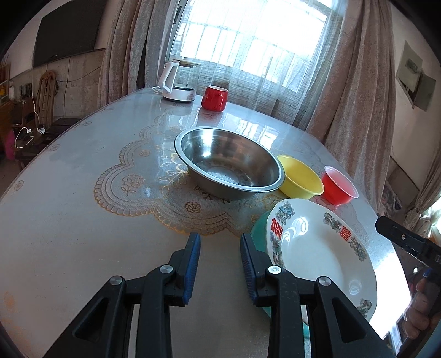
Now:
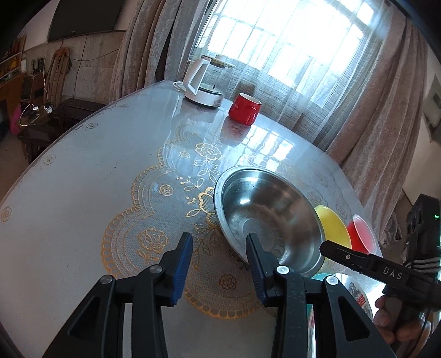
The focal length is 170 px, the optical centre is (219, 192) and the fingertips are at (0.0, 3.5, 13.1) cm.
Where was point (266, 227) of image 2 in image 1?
[231, 174]
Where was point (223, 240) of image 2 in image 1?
[190, 180]
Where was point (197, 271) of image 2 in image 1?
[166, 199]
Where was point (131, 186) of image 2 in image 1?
[119, 153]
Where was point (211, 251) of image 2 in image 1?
[178, 186]
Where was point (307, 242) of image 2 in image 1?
[267, 174]
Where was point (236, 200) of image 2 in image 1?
[201, 153]
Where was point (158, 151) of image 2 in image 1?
[141, 132]
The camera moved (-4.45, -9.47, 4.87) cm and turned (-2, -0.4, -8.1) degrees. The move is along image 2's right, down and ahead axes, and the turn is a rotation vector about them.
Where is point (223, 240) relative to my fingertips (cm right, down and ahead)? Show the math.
In image 1: (190, 180)
Lens distortion: small
With the camera's turn undone = (190, 180) rotated by (2, 0.4, 8.1) degrees = (194, 170)
Disparity in y = 170 - 240 = -70 px
Pixels from centre = 170 - 192 = -22 px
Depth = (focal length × move down - pixels from centre × move ahead) / disparity = (170 × (-9.47) - (-22) × 4.87) / (-70) = (-1609.9 - (-107.14)) / (-70) = -1502.76 / (-70) = 21.5 cm
Right of the camera ≈ 0.5 cm
Down from the camera ≈ 6.2 cm
Offset = (right, down, depth) - fingertips = (0.5, 6.2, 21.5) - (0.0, 3.5, 13.1) = (0.5, 2.7, 8.4) cm
Between the fingers? no
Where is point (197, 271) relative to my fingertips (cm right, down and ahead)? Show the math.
In image 1: (166, 199)
Lens distortion: too large to triangulate
Estimated depth ≈ 16.9 cm
Right of the camera ≈ -2.4 cm
Down from the camera ≈ 8.6 cm
Offset = (right, down, depth) - fingertips = (-2.4, 8.6, 16.9) - (0.0, 3.5, 13.1) = (-2.4, 5.1, 3.8) cm
Between the fingers? no
